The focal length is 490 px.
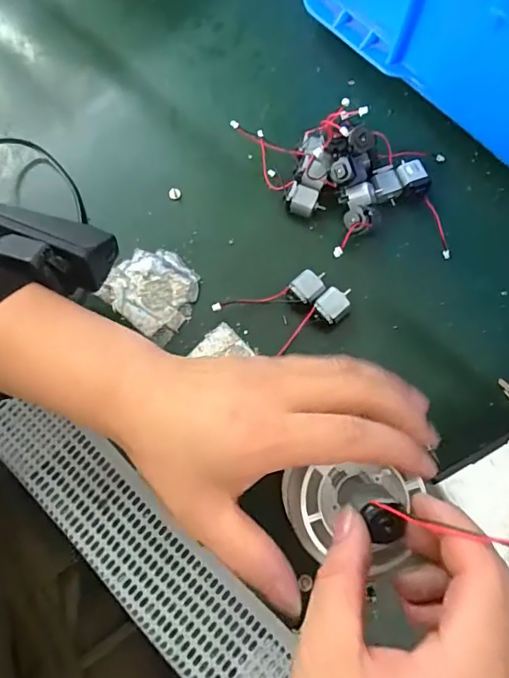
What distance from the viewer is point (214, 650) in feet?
0.919

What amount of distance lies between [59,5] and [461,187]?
0.378 metres

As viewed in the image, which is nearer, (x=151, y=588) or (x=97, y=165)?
(x=151, y=588)

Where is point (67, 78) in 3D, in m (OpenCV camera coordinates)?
(-0.152, -0.212, 0.388)

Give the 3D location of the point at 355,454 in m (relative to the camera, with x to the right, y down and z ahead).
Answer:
(0.039, 0.044, 0.195)

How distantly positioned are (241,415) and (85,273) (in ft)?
0.423

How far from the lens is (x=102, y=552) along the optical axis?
29.2 centimetres

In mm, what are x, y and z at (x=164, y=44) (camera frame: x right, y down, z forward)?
(-72, -236, 378)

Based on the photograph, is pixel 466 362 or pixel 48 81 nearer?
pixel 466 362

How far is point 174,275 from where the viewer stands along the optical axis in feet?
1.081

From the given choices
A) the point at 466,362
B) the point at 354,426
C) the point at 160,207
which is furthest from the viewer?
the point at 160,207

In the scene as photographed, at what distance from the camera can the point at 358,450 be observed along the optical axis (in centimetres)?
19.4

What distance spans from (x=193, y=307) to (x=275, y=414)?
5.64 inches

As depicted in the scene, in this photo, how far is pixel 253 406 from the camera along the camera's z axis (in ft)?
0.683

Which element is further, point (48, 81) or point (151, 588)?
point (48, 81)

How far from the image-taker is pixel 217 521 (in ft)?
0.681

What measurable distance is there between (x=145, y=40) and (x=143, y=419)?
0.324 metres

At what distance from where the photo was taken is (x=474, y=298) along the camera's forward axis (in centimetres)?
32.3

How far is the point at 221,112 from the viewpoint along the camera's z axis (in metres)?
0.364

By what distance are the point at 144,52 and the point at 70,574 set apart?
37.9cm

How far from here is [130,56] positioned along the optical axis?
1.246ft

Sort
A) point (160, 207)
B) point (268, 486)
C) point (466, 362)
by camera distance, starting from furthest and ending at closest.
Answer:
point (160, 207) → point (466, 362) → point (268, 486)

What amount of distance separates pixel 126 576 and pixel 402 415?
184 mm
